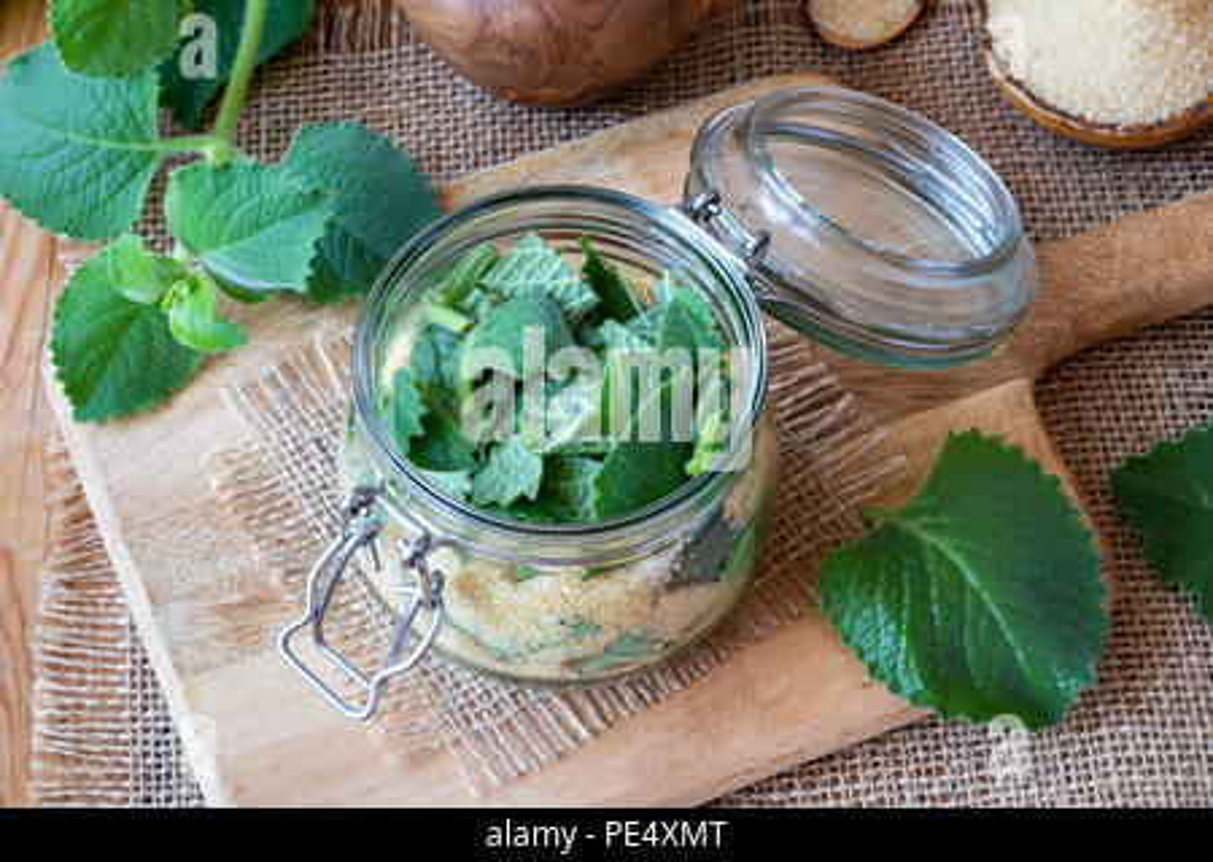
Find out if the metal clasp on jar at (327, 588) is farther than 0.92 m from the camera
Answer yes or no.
No.

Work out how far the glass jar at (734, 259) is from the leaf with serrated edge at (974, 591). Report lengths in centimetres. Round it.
11 cm.

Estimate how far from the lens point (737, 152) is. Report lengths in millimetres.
530 mm.

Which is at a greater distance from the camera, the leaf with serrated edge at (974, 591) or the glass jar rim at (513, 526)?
The leaf with serrated edge.

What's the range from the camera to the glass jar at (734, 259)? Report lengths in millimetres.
514 mm.

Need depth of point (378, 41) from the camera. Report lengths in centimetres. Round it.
63 cm.

